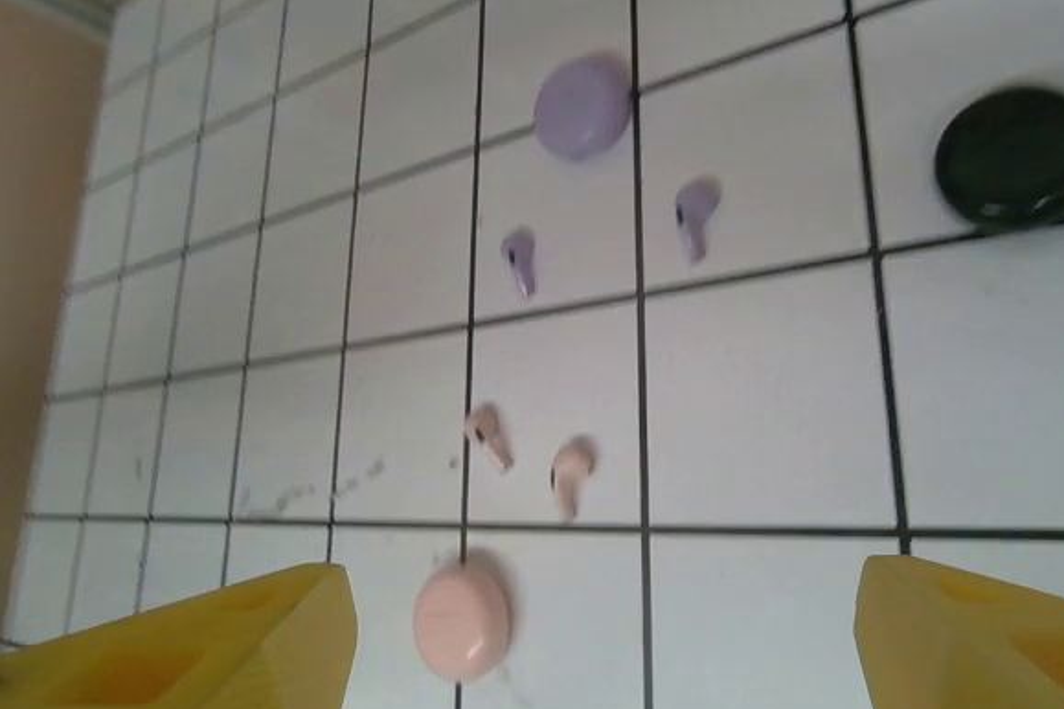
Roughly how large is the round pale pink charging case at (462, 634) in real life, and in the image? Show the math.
Physical size ≈ 4.9 cm
Edge pixels: (462, 566), (462, 682)
Size in pixels = 682 − 566 = 116 px
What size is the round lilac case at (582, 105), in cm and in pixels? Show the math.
Physical size ≈ 4.8 cm
Edge pixels: (582, 57), (582, 158)
Size in pixels = 158 − 57 = 101 px
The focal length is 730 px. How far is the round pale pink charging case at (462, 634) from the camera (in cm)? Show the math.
Depth = focal length × physical size ÷ size in pixels = 730 × 4.9 ÷ 116 = 30.8 cm
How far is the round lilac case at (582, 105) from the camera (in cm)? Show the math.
Depth = focal length × physical size ÷ size in pixels = 730 × 4.8 ÷ 101 = 34.7 cm
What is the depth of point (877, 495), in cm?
25.1
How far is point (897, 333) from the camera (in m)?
0.26
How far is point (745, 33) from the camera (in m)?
0.32
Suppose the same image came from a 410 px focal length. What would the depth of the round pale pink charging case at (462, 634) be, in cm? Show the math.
Depth = focal length × physical size ÷ size in pixels = 410 × 4.9 ÷ 116 = 17.3 cm
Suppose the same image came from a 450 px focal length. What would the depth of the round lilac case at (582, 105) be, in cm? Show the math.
Depth = focal length × physical size ÷ size in pixels = 450 × 4.8 ÷ 101 = 21.4 cm
